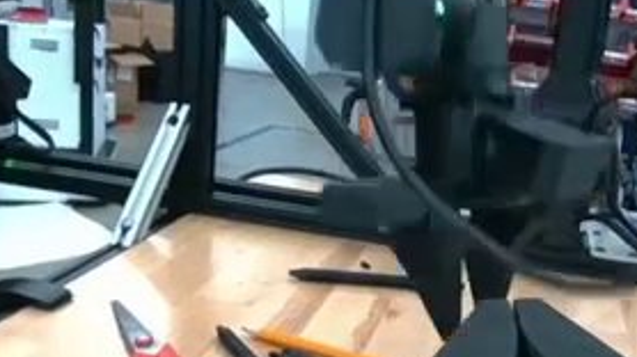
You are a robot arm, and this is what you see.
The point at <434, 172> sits 15.7in from the camera.
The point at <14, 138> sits 34.0in from the camera.
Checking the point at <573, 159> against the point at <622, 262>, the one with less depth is the point at <573, 159>.
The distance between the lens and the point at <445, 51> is 14.4in.
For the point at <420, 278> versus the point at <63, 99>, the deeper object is the point at <63, 99>.
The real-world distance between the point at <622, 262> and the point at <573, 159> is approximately 12.6in.
